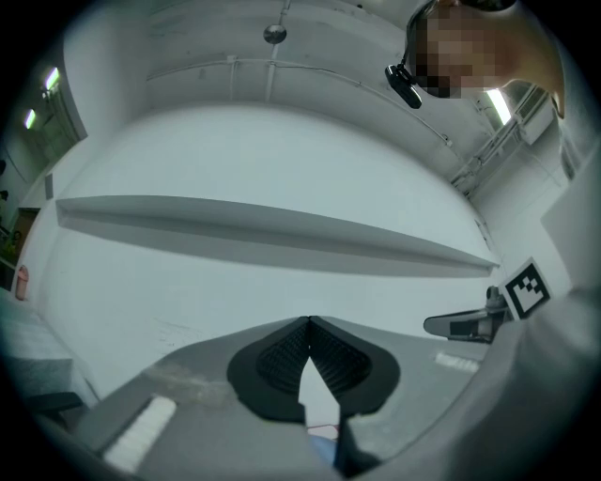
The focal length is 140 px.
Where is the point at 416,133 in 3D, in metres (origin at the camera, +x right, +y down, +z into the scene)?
(1.509, -1.462, 1.292)

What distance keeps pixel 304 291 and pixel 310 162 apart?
0.61 meters

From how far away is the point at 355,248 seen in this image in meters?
0.67

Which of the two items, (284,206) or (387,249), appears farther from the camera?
(387,249)

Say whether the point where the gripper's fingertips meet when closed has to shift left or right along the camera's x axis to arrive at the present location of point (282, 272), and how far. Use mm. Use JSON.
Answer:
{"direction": "left", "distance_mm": 87}

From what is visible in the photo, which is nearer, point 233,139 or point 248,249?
point 248,249

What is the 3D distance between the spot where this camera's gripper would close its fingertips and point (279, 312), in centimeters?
40.2

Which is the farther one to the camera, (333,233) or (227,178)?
(333,233)

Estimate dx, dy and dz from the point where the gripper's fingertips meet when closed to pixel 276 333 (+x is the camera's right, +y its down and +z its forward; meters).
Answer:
(-0.024, 0.002, -0.032)

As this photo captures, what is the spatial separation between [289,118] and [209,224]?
108.7 centimetres

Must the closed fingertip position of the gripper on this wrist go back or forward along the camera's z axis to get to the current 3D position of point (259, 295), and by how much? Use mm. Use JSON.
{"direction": "forward", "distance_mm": 357}

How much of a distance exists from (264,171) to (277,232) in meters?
0.26

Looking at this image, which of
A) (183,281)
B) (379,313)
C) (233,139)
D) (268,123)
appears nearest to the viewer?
(183,281)

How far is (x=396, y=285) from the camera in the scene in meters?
0.62

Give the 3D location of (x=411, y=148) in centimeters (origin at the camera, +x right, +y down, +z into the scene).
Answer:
(153.4, -133.8, 148.1)

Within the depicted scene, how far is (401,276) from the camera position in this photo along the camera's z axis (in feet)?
2.14

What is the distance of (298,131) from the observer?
2.727 ft

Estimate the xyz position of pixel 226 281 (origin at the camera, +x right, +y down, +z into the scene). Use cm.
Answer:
(-27.2, 13.5, 46.0)

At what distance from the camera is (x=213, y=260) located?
481 mm

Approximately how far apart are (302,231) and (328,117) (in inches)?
59.87

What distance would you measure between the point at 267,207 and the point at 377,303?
596 mm

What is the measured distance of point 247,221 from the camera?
0.53m

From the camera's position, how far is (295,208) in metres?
0.48

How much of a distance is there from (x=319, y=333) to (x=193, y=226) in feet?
2.16

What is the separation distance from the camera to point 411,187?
869 mm

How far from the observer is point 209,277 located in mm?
449

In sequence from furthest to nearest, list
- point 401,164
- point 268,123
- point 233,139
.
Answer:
point 401,164 → point 268,123 → point 233,139
